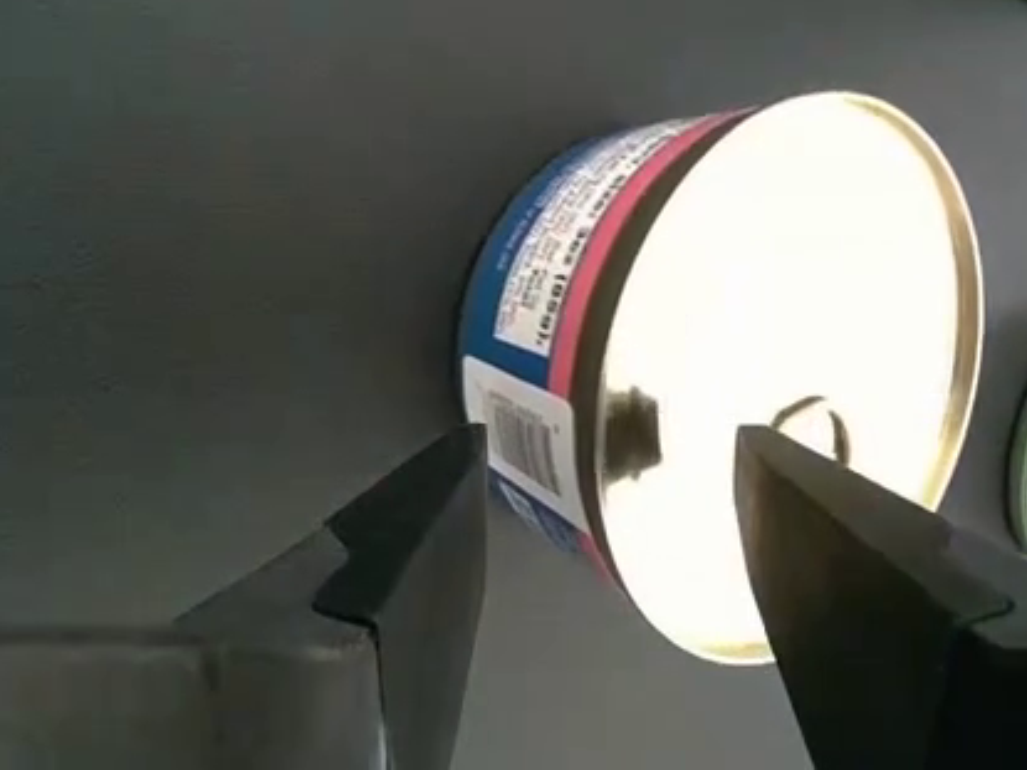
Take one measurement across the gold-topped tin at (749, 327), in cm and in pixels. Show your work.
Actual size ≈ 8.6 cm
Edges: (544, 521), (939, 149)
Size in the image = sqrt((939 - 544)^2 + (521 - 149)^2) = 543 px
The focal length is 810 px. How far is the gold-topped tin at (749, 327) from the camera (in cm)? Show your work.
Depth = focal length * actual size / size in the image = 810 * 8.6 / 543 = 12.8 cm
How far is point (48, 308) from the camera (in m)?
0.104
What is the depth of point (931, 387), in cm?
14.1
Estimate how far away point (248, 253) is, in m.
0.116
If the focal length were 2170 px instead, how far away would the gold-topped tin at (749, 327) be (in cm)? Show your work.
Depth = focal length * actual size / size in the image = 2170 * 8.6 / 543 = 34.4 cm
